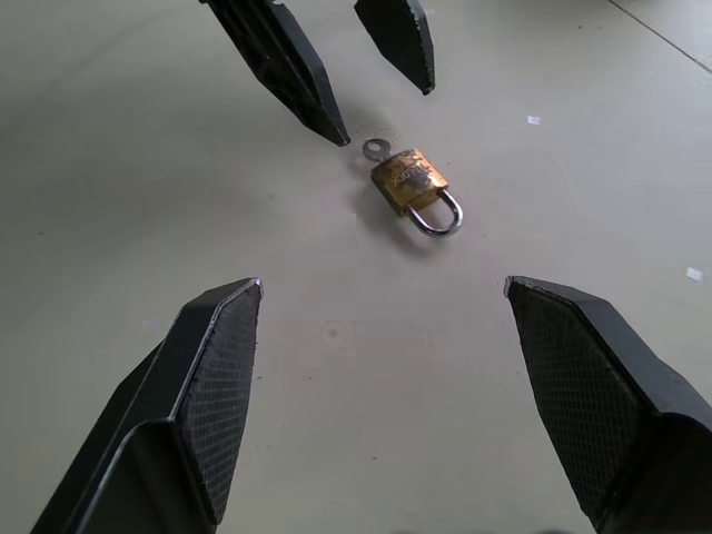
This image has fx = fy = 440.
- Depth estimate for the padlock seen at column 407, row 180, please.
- 17.9 cm
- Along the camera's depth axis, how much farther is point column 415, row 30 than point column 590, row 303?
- 9.3 cm
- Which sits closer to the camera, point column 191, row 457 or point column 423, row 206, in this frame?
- point column 191, row 457
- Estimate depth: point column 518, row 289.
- 9.7 cm
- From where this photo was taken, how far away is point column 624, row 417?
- 6.1 cm
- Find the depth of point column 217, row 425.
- 7.0 cm
